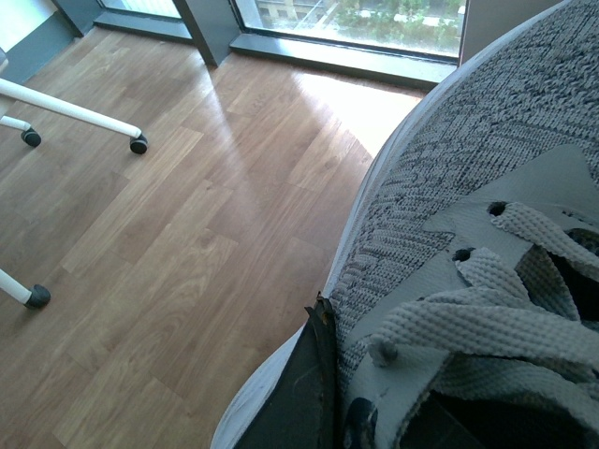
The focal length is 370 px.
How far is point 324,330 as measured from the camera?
0.263 feet

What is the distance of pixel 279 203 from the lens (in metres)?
0.88

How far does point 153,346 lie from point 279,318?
0.28 meters

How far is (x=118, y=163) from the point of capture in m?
1.12

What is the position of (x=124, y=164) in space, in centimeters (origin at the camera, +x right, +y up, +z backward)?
(-52.3, 19.6, -111.1)

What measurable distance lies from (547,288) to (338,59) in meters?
1.10

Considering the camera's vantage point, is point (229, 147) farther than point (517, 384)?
Yes

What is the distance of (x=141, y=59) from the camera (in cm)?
143.1

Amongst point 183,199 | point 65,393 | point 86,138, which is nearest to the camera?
point 65,393

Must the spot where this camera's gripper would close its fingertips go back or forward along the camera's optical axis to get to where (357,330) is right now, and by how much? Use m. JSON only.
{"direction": "back", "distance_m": 0.023}

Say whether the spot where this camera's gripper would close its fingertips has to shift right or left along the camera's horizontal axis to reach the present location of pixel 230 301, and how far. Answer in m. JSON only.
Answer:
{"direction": "left", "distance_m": 0.152}

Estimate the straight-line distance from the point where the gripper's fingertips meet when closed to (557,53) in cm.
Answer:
9.4

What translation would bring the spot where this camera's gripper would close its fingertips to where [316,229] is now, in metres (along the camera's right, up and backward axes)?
(0.030, 0.021, -0.714)

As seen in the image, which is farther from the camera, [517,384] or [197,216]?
[197,216]

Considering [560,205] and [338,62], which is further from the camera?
[338,62]

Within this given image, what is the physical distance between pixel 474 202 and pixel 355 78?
1066 millimetres

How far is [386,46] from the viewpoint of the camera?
3.373ft

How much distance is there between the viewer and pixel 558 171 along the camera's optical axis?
83 millimetres

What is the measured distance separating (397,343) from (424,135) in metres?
0.07

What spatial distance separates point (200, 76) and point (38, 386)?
39.60 inches

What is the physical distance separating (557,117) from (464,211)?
0.04m

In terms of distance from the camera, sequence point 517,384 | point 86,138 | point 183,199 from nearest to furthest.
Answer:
point 517,384, point 183,199, point 86,138

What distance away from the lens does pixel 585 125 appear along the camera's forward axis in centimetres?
8.7

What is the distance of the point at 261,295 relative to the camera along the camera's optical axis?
2.524 ft

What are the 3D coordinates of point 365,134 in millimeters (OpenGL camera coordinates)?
(165, 238, -928)

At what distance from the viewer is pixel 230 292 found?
794 millimetres

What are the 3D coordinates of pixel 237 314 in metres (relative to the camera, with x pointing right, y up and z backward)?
(-0.126, -0.174, -0.762)
